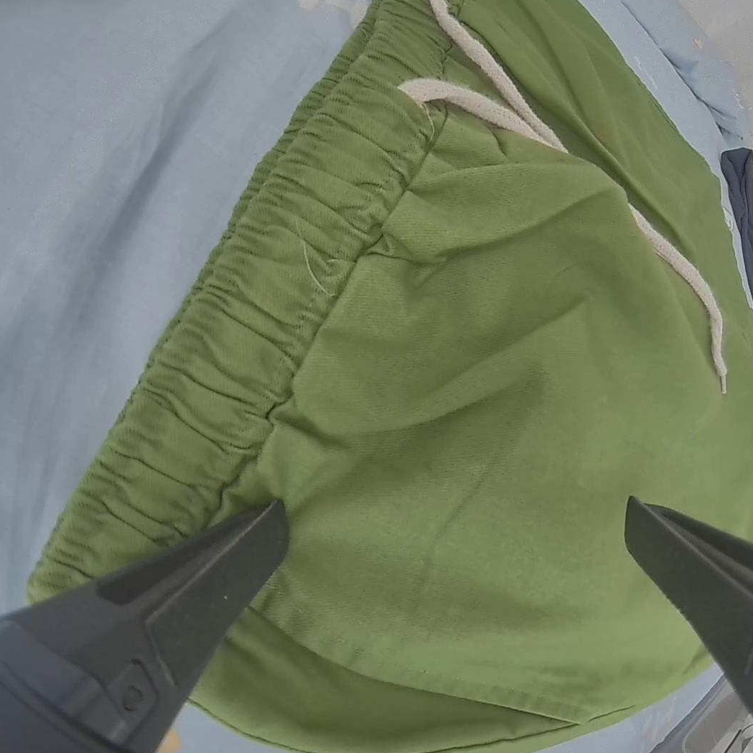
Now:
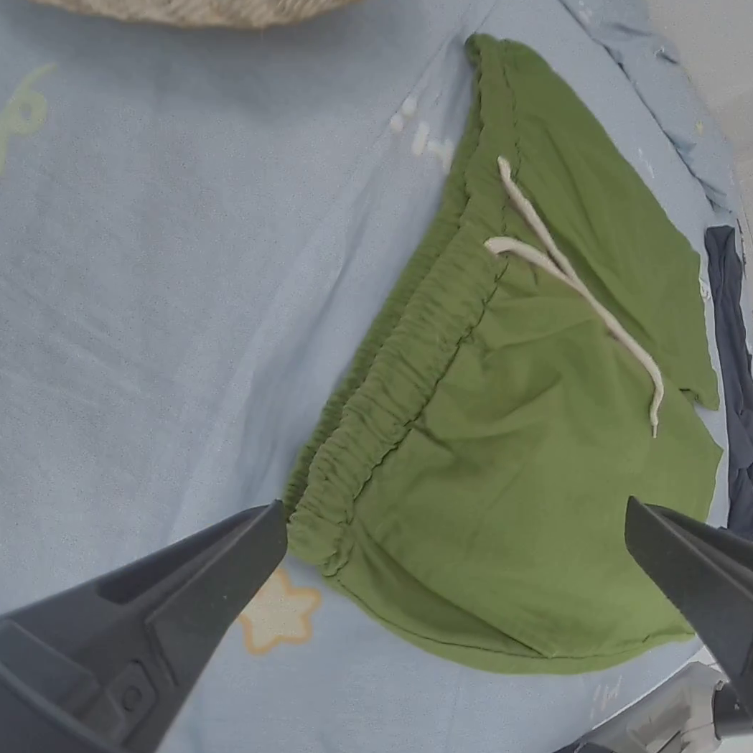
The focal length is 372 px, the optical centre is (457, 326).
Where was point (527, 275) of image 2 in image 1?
[484, 137]
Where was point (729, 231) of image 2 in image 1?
[747, 154]
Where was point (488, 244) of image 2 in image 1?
[405, 88]
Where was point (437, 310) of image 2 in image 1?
[312, 195]
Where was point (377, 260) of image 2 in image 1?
[224, 140]
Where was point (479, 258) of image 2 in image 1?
[389, 110]
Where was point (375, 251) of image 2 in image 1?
[220, 127]
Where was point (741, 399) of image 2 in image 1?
out of view
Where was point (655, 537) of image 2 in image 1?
on the gripper
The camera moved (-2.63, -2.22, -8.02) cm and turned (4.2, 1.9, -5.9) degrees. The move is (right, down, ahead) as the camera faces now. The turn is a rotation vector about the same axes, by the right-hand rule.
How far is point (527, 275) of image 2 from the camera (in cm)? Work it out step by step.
Match in image 1: (484, 137)
Lens distortion: too large to triangulate
Estimated depth ≈ 19.9 cm
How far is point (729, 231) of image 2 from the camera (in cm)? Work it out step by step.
Match in image 1: (747, 154)
Lens distortion: too large to triangulate
Estimated depth ≈ 62.6 cm
